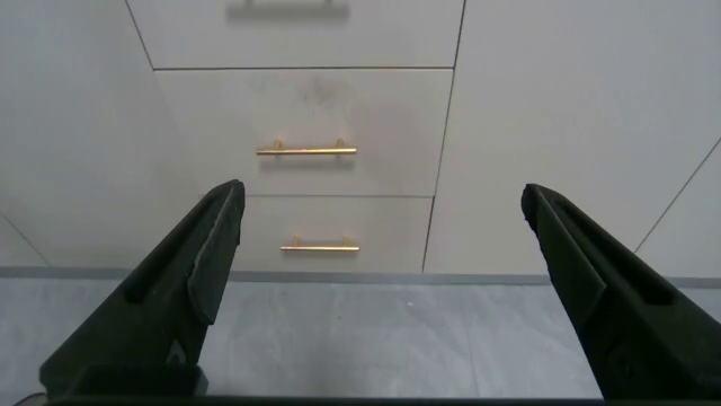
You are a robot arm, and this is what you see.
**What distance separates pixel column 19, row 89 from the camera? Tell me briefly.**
Pixel column 19, row 89 appears at a camera distance of 532mm.

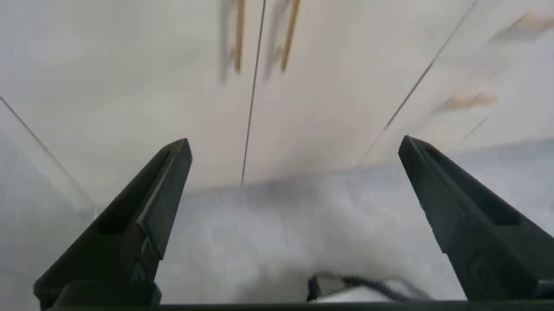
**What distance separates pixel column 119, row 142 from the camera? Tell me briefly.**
Pixel column 119, row 142 appears at a camera distance of 550mm.

